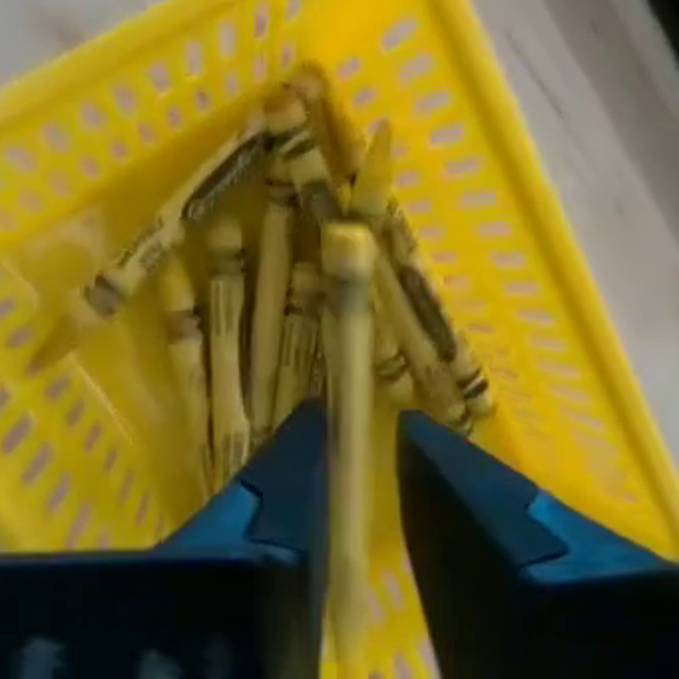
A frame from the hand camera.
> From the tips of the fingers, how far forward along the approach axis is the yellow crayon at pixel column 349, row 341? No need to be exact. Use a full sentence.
Ignoring sideways offset, the yellow crayon at pixel column 349, row 341 is ahead of the fingertips along the tool axis by 4 centimetres.
